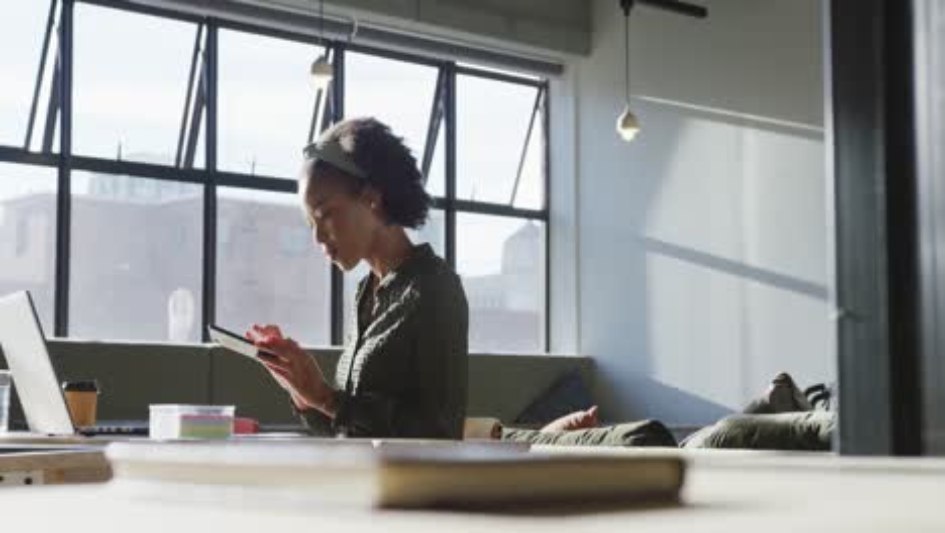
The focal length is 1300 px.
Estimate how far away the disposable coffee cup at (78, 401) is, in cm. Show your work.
Edges: (80, 380), (80, 428)
Real size ≈ 10.8 cm
Apparent size = 428 − 380 = 48 px
Depth = focal length × real size ÷ apparent size = 1300 × 10.8 ÷ 48 = 292.5 cm
